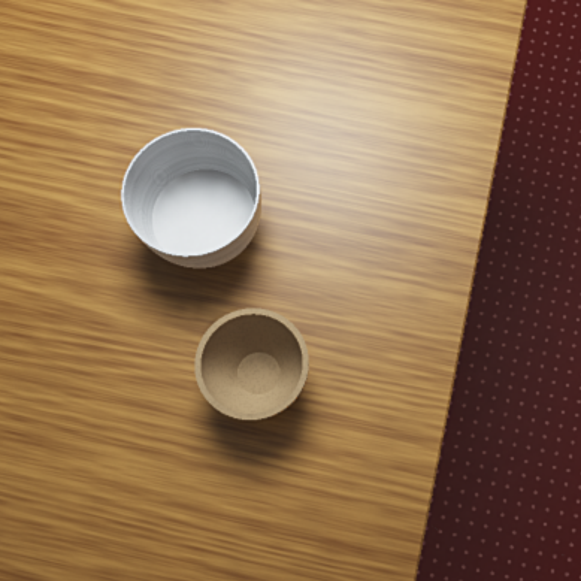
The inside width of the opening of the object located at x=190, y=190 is 4 in.
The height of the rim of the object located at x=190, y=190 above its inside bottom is 2 in.
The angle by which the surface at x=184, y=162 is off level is 73 degrees.
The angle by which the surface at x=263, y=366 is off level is 0 degrees.
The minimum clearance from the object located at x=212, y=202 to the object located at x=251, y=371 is 2 in.
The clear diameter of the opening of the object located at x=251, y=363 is 3 in.
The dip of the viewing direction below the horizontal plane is 72 degrees.
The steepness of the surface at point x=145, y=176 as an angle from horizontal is 82 degrees.
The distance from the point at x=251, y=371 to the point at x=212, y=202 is 6 in.
